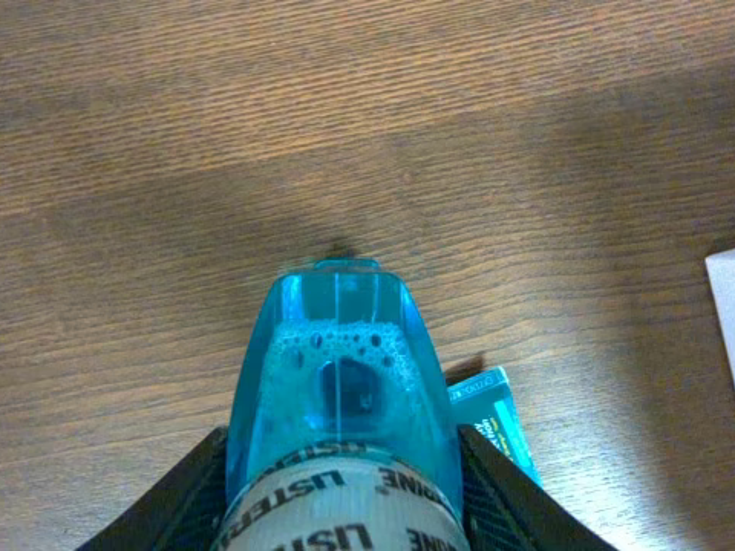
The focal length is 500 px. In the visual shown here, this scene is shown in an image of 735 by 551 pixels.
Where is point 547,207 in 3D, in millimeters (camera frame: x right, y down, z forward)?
(75, -28, 210)

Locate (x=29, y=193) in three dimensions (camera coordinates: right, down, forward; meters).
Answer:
(-0.142, -0.035, 0.202)

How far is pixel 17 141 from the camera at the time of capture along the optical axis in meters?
0.201

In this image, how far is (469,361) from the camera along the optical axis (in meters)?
0.213

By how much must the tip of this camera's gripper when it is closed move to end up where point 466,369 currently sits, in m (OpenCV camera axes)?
(0.046, 0.006, 0.118)

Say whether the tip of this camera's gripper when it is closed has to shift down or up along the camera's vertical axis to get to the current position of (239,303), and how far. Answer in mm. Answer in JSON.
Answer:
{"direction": "up", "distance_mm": 22}

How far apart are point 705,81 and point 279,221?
0.187 meters

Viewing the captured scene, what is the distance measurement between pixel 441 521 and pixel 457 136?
17.1cm

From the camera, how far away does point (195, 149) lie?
0.205 m

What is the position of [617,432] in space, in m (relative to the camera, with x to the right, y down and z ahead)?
(0.108, 0.068, 0.218)

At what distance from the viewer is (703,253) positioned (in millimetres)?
215

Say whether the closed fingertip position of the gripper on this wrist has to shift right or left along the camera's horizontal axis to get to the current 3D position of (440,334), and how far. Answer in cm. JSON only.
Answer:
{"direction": "right", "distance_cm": 3.5}

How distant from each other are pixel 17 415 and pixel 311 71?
19.3 centimetres

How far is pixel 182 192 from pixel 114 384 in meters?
0.087

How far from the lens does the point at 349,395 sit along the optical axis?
0.079 m

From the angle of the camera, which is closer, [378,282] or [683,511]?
[378,282]

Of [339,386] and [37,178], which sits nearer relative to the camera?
[339,386]

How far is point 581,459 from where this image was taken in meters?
0.218

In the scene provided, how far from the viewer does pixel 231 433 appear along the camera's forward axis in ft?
0.268

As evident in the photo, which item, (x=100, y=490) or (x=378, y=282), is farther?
(x=100, y=490)

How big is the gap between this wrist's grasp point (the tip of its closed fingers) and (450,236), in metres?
0.131

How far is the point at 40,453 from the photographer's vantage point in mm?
207

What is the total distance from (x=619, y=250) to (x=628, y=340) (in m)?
0.039

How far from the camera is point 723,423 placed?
220 mm

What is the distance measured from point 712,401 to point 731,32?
0.156m
